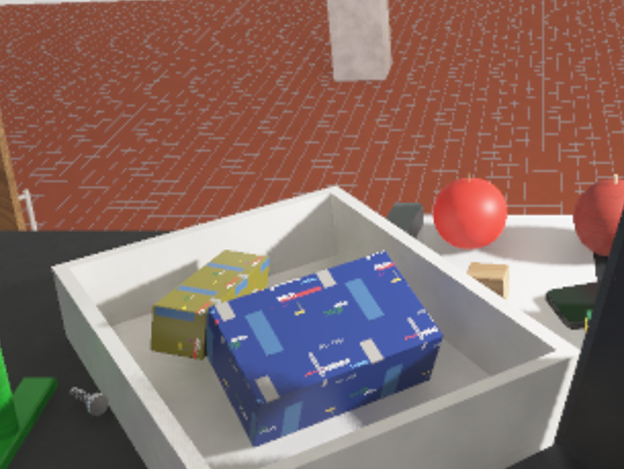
The direct distance between the point at [543, 222] and the box at [320, 347] works out to 420mm.
Looking at the box at [320, 347] and the point at [543, 222], the one further back is the point at [543, 222].
Seen from the camera, the point at [342, 236] lies at a depth of 1130mm.
From the viewpoint of this photo, the point at [252, 431] is 858mm away.
The point at [273, 375] sits 841mm from the camera.
